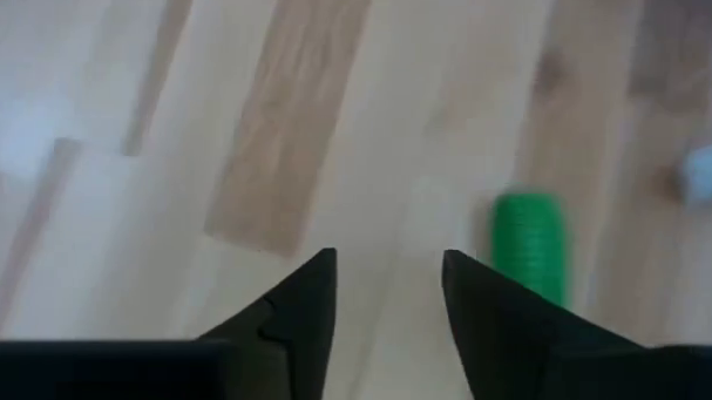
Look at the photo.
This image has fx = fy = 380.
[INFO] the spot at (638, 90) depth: 7.1 inches
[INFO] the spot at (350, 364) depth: 6.7 inches
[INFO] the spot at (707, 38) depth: 7.2 inches
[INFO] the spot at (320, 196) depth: 7.1 inches
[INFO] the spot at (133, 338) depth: 6.9 inches
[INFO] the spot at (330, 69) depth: 7.4 inches
